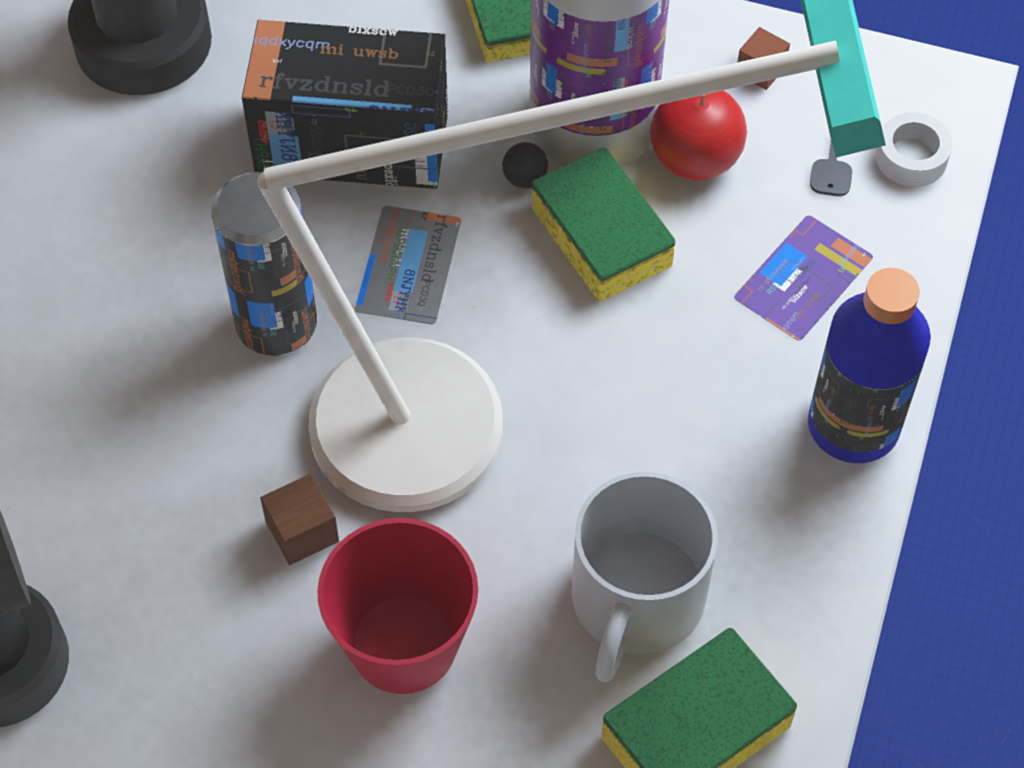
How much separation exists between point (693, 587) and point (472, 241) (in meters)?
0.32

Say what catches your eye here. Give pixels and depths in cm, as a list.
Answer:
- ball (524,164): 137.6 cm
- card (408,265): 136.8 cm

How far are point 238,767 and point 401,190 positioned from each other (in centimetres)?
41.6

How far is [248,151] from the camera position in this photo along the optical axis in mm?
1416

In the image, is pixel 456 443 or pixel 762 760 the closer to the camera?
pixel 762 760

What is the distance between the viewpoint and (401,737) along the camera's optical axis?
3.945ft

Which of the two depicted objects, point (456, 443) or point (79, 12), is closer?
point (456, 443)

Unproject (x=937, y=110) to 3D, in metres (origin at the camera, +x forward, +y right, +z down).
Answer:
(1.436, 0.294, -0.189)

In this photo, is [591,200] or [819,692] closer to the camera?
[819,692]

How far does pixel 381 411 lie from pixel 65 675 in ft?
0.82

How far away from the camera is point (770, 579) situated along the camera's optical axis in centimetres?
125.4

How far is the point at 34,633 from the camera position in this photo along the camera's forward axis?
1197 millimetres

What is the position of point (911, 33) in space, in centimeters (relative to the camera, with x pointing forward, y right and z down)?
(234.1, 45.0, -39.5)

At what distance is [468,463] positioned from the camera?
1274mm

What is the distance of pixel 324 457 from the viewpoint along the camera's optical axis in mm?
1277

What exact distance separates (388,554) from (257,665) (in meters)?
0.10

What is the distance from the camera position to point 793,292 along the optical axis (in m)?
1.36

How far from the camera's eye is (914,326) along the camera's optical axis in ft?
3.92
